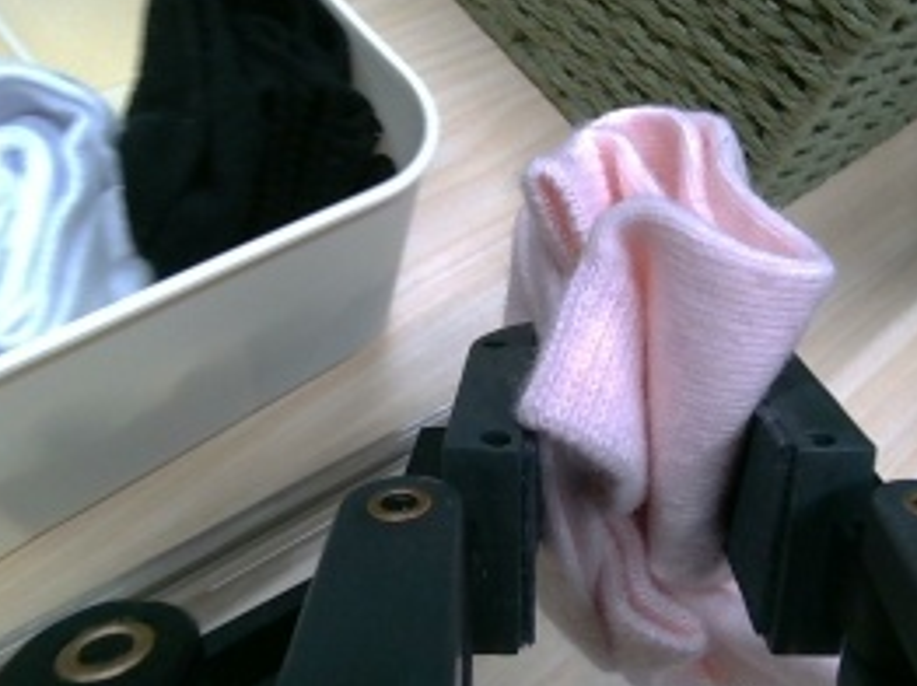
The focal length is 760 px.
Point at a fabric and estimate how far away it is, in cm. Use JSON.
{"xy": [250, 120], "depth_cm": 15.1}
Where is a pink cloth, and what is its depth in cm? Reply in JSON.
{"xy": [670, 278], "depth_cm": 8.3}
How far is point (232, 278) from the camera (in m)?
0.144
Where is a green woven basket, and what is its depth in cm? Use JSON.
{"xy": [817, 54], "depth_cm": 20.2}
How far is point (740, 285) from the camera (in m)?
0.082
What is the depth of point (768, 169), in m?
0.237
